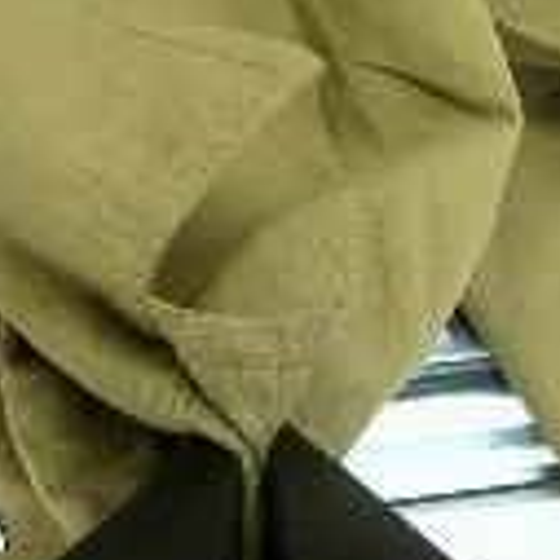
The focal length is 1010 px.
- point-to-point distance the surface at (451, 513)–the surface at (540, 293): 9.1 centimetres
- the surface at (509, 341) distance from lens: 37.8 centimetres
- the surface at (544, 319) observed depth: 37.7 centimetres
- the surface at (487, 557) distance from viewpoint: 38.9 centimetres
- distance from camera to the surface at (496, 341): 38.0 centimetres
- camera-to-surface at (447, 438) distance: 38.8 centimetres
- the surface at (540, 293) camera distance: 37.7 centimetres
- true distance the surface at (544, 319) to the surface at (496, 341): 1.9 centimetres
